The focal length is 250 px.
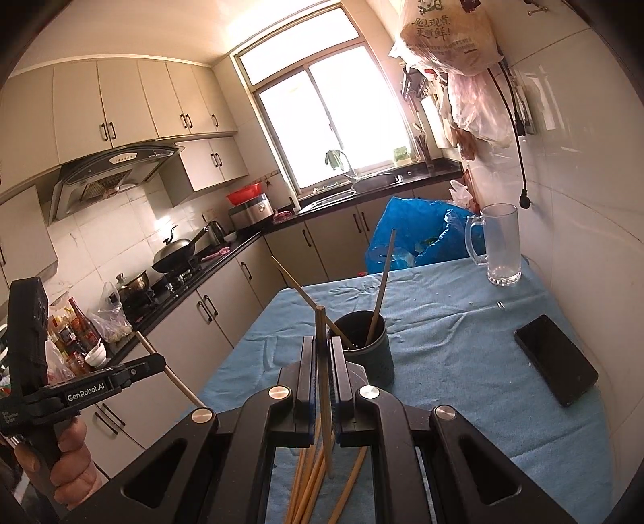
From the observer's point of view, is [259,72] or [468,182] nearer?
[468,182]

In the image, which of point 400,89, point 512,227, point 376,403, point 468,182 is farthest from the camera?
point 400,89

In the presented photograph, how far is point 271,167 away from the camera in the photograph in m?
2.050

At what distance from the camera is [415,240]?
2.722 ft

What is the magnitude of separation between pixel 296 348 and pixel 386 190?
1.198 m

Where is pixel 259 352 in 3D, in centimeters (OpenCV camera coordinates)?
(-13.3, 16.4, 53.1)

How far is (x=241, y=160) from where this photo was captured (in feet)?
6.780

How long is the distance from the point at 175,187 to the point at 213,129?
1.919 feet

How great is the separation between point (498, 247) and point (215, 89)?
98.58 inches

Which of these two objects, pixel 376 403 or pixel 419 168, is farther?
pixel 419 168

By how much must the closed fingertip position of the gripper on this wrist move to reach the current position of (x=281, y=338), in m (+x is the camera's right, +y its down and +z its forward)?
(-0.084, 0.099, 0.421)

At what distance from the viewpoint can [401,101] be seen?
4.801 ft

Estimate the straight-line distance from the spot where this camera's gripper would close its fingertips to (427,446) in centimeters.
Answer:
7.9

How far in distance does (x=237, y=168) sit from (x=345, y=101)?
1116mm

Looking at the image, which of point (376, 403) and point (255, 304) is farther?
point (255, 304)

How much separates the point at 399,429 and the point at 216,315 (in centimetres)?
135.5

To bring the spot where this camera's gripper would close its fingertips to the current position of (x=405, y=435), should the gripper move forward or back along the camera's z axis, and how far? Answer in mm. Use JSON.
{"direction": "back", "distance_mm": 71}

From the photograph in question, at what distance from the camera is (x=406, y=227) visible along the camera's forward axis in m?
0.812

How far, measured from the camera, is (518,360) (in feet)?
0.837

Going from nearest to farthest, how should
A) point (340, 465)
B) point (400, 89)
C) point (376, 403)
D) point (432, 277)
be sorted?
1. point (376, 403)
2. point (340, 465)
3. point (432, 277)
4. point (400, 89)

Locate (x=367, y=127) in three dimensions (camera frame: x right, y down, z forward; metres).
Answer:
(0.411, -1.244, 1.737)

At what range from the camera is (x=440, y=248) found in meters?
0.607

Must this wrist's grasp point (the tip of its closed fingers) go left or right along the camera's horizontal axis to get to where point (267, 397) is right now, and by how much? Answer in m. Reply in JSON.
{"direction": "left", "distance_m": 0.018}

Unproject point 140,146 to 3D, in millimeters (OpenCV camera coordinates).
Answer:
(-988, -739, 966)

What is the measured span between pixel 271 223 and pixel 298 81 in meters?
1.338

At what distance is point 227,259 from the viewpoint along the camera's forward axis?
4.681 feet

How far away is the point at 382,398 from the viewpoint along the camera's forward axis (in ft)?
0.248
